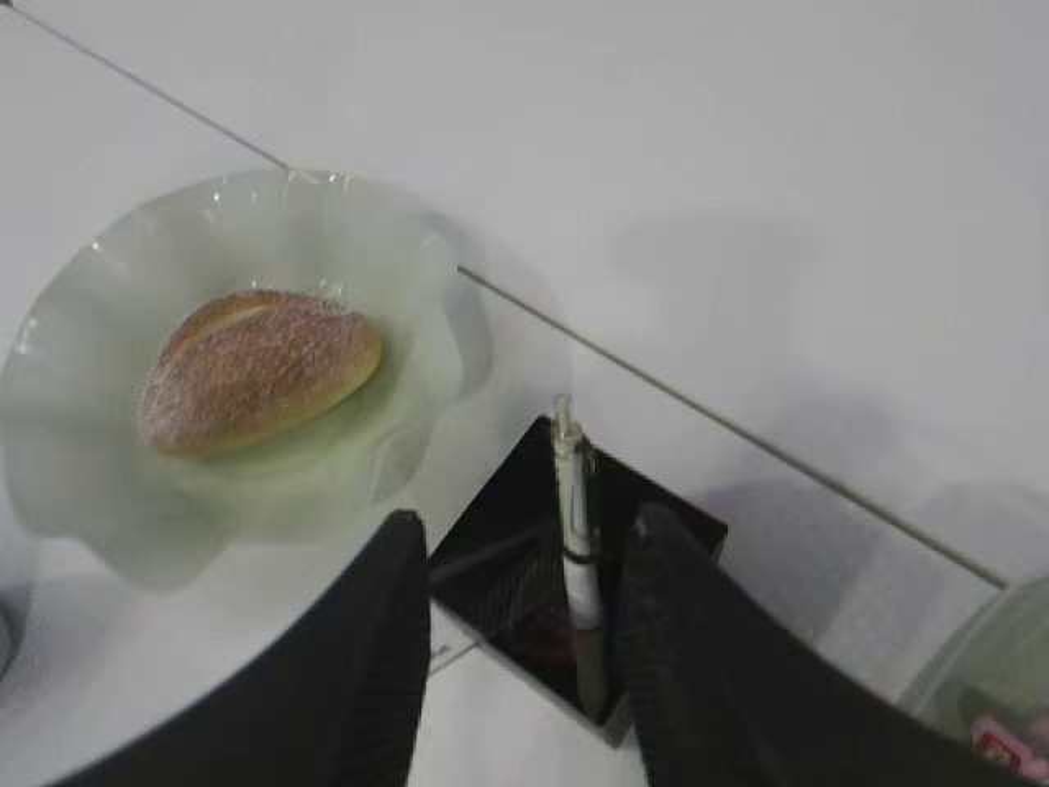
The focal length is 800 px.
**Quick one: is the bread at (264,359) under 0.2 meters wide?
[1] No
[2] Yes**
[2]

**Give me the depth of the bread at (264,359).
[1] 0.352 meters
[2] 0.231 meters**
[1]

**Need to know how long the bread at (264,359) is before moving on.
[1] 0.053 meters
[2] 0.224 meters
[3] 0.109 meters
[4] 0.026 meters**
[3]

